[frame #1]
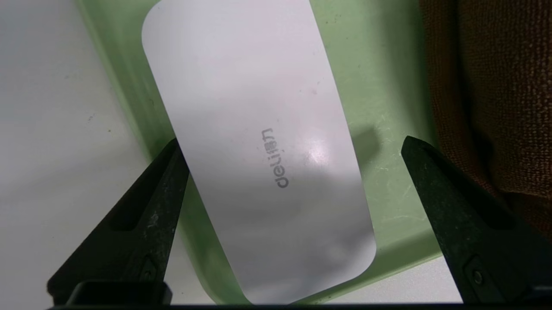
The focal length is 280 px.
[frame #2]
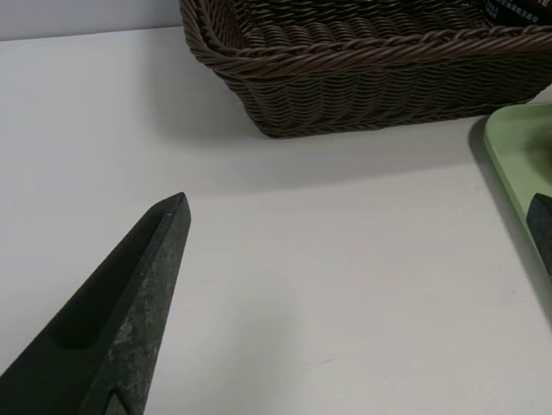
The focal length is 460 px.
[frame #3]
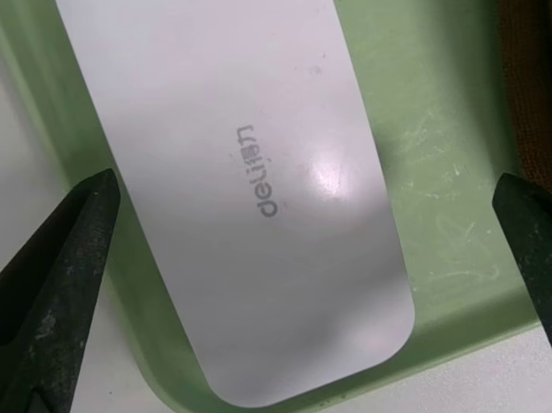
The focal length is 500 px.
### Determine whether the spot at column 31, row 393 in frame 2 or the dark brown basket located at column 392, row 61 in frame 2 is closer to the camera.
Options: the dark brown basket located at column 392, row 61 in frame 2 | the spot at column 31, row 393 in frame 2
the spot at column 31, row 393 in frame 2

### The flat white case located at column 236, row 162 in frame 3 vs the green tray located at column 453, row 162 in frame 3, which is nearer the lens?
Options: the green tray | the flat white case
the flat white case

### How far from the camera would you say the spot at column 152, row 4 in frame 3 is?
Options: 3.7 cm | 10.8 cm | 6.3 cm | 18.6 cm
10.8 cm

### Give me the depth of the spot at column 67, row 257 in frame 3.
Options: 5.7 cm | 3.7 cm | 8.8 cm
8.8 cm

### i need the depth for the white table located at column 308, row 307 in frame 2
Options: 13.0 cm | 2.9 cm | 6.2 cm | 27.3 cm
27.3 cm

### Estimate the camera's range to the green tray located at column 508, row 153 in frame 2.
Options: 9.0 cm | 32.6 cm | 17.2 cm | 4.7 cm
32.6 cm

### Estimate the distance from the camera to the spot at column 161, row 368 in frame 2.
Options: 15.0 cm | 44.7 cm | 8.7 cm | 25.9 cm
25.9 cm

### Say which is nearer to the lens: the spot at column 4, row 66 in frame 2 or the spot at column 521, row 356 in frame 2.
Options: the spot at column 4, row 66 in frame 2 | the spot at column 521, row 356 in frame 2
the spot at column 521, row 356 in frame 2

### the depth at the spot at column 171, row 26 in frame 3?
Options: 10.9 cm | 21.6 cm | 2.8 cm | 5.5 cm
10.9 cm

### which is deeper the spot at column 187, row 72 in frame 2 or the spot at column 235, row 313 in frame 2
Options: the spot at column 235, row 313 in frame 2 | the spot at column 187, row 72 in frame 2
the spot at column 187, row 72 in frame 2

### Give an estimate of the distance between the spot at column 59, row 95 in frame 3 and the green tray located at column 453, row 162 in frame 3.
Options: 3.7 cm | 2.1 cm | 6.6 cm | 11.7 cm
11.7 cm

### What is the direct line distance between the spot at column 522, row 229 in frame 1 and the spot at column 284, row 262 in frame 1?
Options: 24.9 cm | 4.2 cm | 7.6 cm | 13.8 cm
7.6 cm

